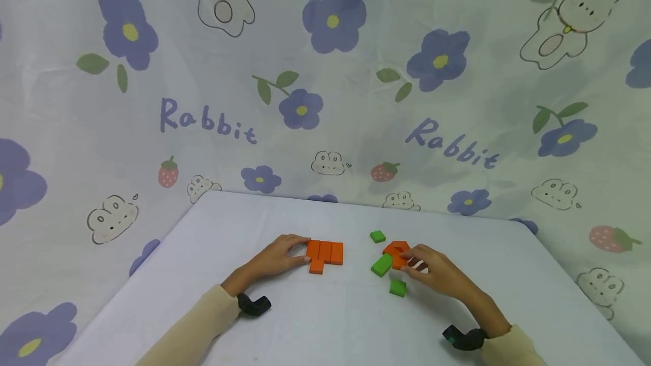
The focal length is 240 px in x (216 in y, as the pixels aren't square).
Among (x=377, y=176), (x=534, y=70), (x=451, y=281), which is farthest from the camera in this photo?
(x=377, y=176)

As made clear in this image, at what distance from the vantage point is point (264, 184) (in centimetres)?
71.9

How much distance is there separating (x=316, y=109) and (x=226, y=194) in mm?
420

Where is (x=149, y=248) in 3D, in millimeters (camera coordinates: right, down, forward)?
(-411, 166, 534)

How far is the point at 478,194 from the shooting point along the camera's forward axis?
2.224ft

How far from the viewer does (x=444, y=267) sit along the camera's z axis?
43.0cm

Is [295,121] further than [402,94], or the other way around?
[295,121]

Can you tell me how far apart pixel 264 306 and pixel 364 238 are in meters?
0.29

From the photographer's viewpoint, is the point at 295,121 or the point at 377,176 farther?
the point at 377,176

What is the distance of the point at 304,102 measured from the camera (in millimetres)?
548

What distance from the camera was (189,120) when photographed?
571mm

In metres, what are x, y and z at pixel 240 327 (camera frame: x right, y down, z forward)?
(-0.163, 0.290, 0.423)

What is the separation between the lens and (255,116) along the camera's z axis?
576 mm

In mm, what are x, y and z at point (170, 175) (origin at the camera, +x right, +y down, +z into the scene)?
(-383, -19, 563)

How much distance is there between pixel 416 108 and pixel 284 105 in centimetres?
30.5

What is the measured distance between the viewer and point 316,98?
1.782 feet

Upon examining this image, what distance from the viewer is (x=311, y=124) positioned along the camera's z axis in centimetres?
58.4

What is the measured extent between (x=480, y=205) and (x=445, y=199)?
110 mm

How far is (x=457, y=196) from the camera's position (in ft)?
2.28

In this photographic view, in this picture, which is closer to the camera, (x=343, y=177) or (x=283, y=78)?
(x=283, y=78)

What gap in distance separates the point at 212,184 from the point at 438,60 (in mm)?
694

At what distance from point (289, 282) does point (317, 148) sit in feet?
1.20

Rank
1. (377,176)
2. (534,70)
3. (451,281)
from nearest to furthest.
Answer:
(451,281) → (534,70) → (377,176)
